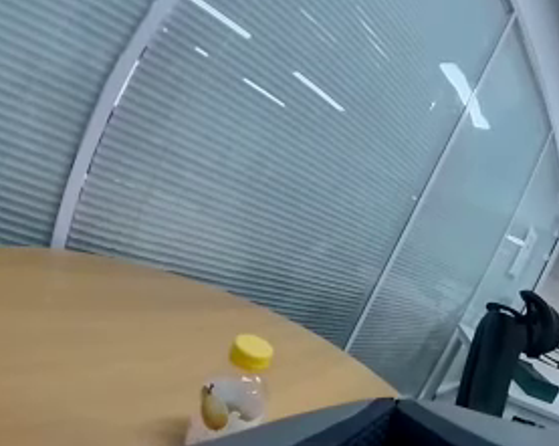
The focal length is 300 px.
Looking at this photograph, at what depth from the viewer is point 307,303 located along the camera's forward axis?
1.144 meters

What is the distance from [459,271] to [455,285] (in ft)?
0.341

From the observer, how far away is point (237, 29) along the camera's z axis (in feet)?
2.447

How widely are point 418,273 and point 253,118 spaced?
43.19 inches

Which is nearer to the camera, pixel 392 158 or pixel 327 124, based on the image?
pixel 327 124

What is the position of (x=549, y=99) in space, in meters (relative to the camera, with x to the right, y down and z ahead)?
(1.777, -0.949, 1.498)

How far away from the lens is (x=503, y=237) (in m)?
1.794

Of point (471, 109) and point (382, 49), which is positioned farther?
point (471, 109)

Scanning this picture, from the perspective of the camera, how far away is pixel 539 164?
174.7 centimetres

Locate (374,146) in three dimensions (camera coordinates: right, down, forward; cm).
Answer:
(32.2, -28.0, 104.3)

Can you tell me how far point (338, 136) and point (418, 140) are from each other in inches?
15.61

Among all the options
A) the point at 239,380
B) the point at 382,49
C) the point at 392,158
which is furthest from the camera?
the point at 392,158

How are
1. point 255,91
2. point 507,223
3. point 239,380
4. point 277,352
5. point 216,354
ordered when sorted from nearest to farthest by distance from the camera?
point 239,380 < point 216,354 < point 277,352 < point 255,91 < point 507,223

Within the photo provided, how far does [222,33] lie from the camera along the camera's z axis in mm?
736

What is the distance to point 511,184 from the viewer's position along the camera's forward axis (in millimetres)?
1607

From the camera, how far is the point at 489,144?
1349 millimetres

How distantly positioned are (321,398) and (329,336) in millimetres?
760

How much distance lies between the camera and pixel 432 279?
4.911 feet

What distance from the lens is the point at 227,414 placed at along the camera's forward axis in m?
0.279

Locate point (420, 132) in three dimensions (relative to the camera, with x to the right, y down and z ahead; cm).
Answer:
(54.0, -38.1, 111.4)

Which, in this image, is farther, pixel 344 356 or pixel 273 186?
pixel 273 186

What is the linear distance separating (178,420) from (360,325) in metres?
1.090

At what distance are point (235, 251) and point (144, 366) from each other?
1.679 ft
